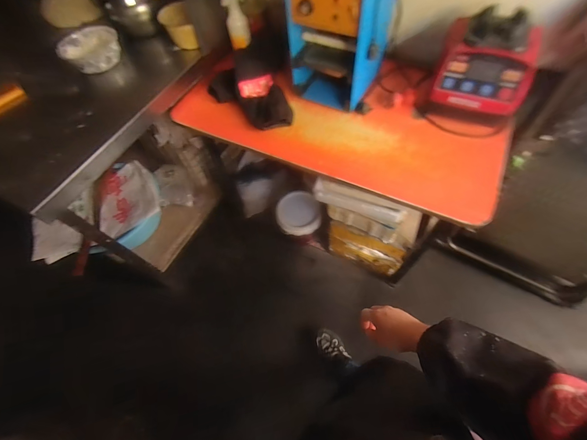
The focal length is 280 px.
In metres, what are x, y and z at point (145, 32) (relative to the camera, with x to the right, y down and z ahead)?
(-0.586, -0.743, 1.119)

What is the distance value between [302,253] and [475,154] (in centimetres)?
88.3

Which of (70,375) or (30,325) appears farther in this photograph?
(70,375)

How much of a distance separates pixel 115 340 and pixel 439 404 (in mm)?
1591

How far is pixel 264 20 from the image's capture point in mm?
1101

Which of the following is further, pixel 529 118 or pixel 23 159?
pixel 23 159

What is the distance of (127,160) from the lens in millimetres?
1613

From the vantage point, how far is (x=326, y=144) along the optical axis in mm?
826

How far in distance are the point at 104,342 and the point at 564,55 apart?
2061mm

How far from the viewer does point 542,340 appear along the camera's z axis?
4.001 feet

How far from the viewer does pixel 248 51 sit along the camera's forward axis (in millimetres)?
1086

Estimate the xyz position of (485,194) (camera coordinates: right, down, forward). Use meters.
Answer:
(0.469, -0.063, 0.691)

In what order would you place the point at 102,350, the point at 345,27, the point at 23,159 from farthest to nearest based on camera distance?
1. the point at 102,350
2. the point at 23,159
3. the point at 345,27

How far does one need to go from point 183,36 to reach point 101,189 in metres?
0.76

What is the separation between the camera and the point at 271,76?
38.50 inches

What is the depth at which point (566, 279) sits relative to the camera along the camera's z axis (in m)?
1.09

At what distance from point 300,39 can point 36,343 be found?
4.819ft

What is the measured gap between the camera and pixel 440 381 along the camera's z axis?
371 mm

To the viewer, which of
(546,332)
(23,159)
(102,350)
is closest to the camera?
(23,159)

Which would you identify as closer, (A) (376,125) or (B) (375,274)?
(A) (376,125)

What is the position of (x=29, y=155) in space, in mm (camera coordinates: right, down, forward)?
(-925, -225, 993)

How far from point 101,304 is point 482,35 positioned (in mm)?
1798

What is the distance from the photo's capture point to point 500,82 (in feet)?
2.31
